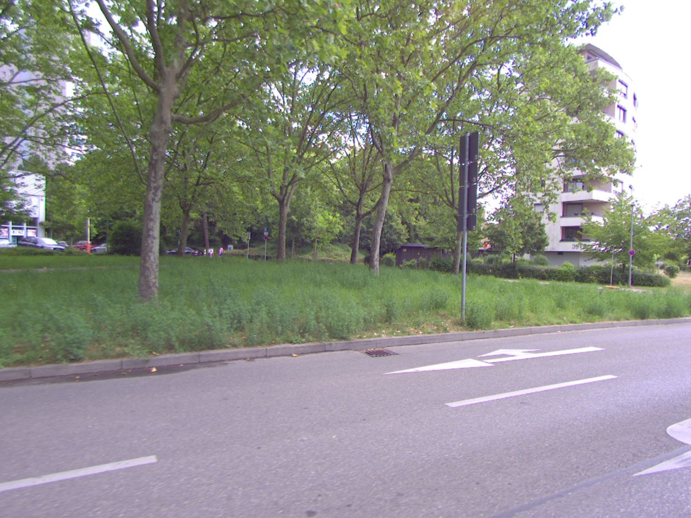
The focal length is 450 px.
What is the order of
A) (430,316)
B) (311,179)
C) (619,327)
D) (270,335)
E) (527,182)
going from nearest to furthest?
(270,335), (430,316), (619,327), (527,182), (311,179)

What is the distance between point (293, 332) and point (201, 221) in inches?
2012

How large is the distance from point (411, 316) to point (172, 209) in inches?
1333

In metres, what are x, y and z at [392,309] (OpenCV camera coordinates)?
(0.95, 0.98, 9.17)

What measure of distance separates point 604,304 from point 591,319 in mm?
1876

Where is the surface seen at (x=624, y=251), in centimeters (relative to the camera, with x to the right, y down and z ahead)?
(2136, -56, 3563)

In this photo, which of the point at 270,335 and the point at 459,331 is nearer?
the point at 270,335

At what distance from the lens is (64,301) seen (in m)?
7.69

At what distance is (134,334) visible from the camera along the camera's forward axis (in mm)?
6714

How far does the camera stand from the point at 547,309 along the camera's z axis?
453 inches

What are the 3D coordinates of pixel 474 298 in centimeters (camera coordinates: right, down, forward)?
(325, 96, 1160)

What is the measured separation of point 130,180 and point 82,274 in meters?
20.4

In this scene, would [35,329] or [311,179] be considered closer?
[35,329]

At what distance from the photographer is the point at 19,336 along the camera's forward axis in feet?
19.1

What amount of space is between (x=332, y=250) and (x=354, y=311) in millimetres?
48479

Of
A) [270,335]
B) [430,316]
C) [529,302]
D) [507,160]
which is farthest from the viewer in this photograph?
[507,160]

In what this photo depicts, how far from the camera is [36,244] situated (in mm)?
30512

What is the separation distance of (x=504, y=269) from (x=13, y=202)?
38.5m

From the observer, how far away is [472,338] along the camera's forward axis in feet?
28.3

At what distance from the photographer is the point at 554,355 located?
7.34 meters

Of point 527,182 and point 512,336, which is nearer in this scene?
point 512,336

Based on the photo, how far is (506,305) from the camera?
1068 centimetres

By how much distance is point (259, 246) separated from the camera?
53.5 meters
